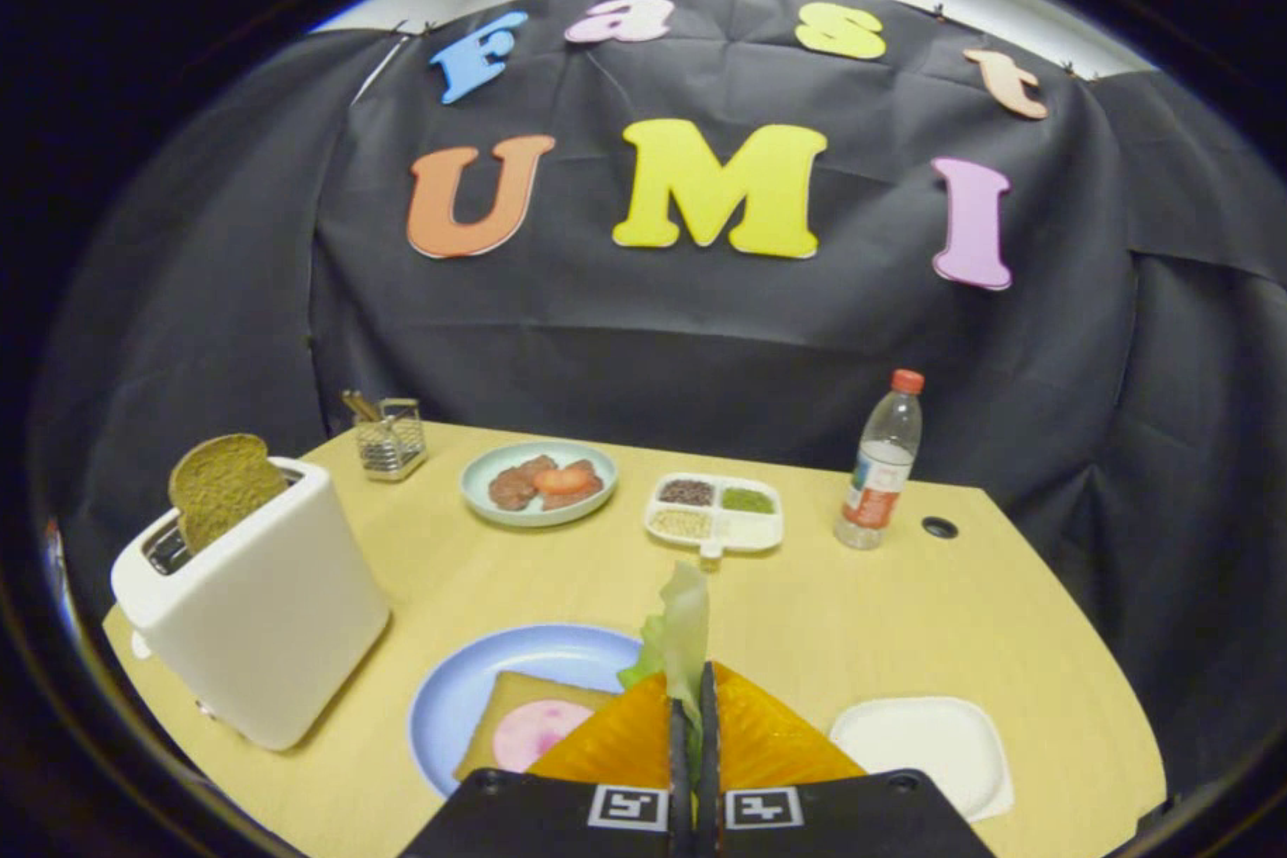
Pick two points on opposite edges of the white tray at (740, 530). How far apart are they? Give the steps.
True size: about 16.3 cm
Edges: (646, 510), (782, 524)
Size in pixels = sqrt((782 - 646)^2 + (524 - 510)^2) = 137 px
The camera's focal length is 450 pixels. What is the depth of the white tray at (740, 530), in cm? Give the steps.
Distance = focal length * true size / size in pixels = 450 * 16.3 / 137 = 53.5 cm
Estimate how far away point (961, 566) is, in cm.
48.2
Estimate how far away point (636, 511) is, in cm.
55.8
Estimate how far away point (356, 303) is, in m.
0.689
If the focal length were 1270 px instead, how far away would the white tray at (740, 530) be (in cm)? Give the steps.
Distance = focal length * true size / size in pixels = 1270 * 16.3 / 137 = 151.1 cm
